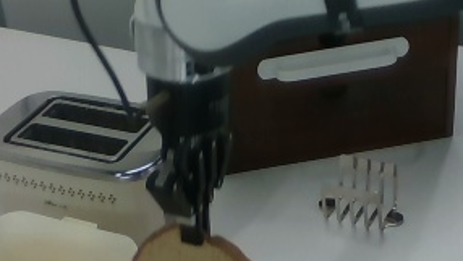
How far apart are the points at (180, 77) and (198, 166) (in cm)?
9.1
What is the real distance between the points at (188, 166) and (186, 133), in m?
0.038
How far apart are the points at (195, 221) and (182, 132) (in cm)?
10.7
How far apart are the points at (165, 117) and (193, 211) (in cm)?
10.5
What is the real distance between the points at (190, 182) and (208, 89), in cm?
10.4
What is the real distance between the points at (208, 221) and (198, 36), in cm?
29.0
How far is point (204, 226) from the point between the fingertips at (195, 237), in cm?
1.6
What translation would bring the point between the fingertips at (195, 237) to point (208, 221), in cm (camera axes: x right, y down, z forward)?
1.3, -1.6, -0.8
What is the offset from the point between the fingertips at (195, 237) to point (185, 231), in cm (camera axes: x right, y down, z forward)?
-0.8, -0.8, -2.1
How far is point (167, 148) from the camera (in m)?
0.883
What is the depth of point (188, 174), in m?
0.897
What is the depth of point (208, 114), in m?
0.864
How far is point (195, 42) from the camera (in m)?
0.709
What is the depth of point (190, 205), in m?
0.907
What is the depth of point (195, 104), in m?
0.856
